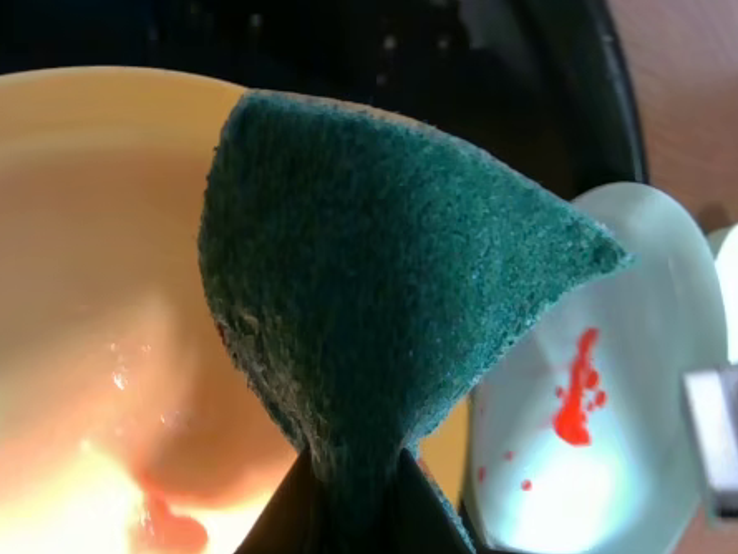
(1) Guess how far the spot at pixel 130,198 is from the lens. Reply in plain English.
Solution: Around 11.7 centimeters.
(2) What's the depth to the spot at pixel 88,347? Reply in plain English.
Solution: 11.3 centimeters, roughly.
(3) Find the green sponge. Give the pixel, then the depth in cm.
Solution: 367,286, 7.6 centimeters
